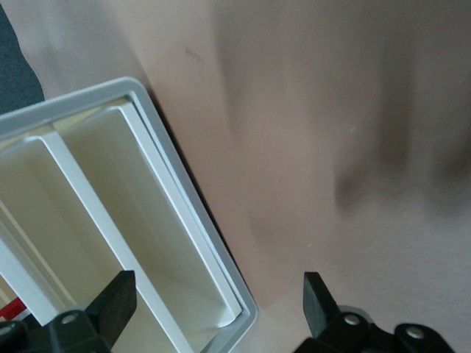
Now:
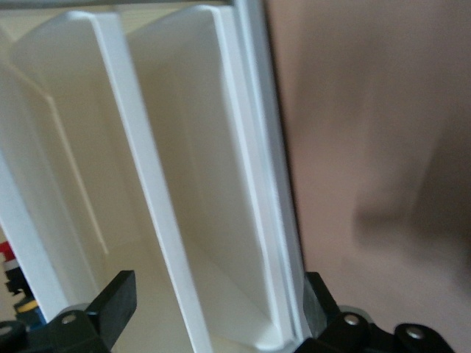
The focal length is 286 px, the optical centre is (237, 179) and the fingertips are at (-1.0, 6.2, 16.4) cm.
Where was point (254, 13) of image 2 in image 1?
[146, 103]
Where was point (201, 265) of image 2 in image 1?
[165, 286]
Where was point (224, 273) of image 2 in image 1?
[183, 284]
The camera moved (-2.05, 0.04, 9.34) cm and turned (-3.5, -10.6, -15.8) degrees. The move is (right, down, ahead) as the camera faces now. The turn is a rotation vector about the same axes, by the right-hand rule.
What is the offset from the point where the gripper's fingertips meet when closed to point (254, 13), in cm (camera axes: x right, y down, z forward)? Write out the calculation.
Match in image 1: (146, 103)
Lens distortion: small
Corrected for the turn = (146, 103) rotated by (3.5, 10.6, 15.8) degrees = (226, 72)
Disparity in y = 72 - 13 = 59 px
Pixels from centre = 72 - 179 = -107 px
Depth = (focal length × move down - pixels from centre × move ahead) / disparity = (286 × 0.04 - (-107) × 9.34) / 59 = (11.44 - (-999.38)) / 59 = 1010.82 / 59 = 17.1 cm
Right of the camera = (x - centre x) × depth / focal length = (254 - 237) × 17.1 / 286 = 1.0 cm
Down from the camera = (y - centre y) × depth / focal length = (13 - 179) × 17.1 / 286 = -9.9 cm
From the fingertips = (right, down, depth) - fingertips = (1.0, -9.9, 17.1) - (-1.0, 6.2, 16.4) = (2.0, -16.1, 0.7) cm
If I closed now, would that point be between the fingertips? no
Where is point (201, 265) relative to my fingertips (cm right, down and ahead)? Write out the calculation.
Match in image 1: (165, 286)
Lens distortion: small
Corrected for the turn = (165, 286) rotated by (3.5, 10.6, 15.8) degrees = (197, 248)
Disparity in y = 248 - 265 = -17 px
Pixels from centre = 248 - 179 = 69 px
Depth = (focal length × move down - pixels from centre × move ahead) / disparity = (286 × 0.04 - 69 × 9.34) / (-17) = (11.44 - 644.46) / (-17) = -633.02 / (-17) = 37.2 cm
Right of the camera = (x - centre x) × depth / focal length = (201 - 237) × 37.2 / 286 = -4.7 cm
Down from the camera = (y - centre y) × depth / focal length = (265 - 179) × 37.2 / 286 = 11.2 cm
From the fingertips = (right, down, depth) - fingertips = (-4.7, 11.2, 37.2) - (-1.0, 6.2, 16.4) = (-3.7, 5.0, 20.8) cm
If I closed now, would that point be between the fingertips? no
